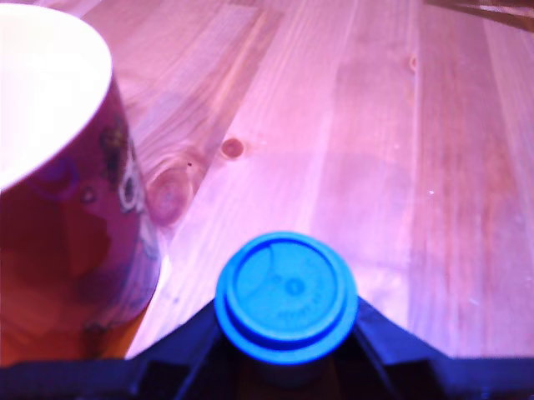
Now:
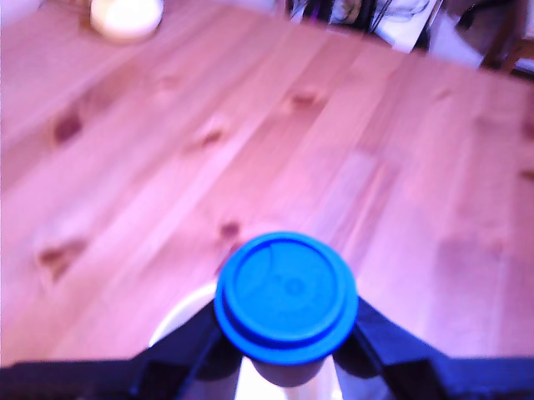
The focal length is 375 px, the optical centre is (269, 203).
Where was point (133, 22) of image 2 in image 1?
out of view
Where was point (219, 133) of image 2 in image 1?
hidden
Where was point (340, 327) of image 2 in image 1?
on the gripper
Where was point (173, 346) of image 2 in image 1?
on the gripper
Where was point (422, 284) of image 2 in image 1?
[317, 116]
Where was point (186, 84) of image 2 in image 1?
out of view
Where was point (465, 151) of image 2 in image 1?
out of view
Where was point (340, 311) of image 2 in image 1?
on the gripper
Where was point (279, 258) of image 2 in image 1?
moved
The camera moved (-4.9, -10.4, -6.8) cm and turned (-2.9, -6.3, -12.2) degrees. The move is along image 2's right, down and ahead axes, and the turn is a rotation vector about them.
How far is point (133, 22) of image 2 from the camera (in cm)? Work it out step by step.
In image 1: out of view, so can't triangulate
Depth by eye ≈ 40.7 cm
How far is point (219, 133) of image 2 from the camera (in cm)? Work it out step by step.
In image 1: hidden, so can't triangulate
Depth by eye ≈ 33.9 cm
